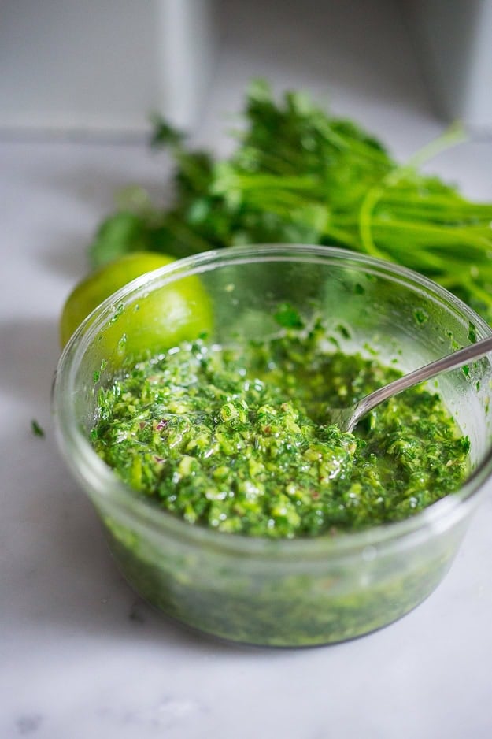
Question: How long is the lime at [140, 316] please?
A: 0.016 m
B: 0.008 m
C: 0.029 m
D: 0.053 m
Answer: D

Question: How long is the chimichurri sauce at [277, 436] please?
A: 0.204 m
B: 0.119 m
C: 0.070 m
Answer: B

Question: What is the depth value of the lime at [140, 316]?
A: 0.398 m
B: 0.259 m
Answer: A

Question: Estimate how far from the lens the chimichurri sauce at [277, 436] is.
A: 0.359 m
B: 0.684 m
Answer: A

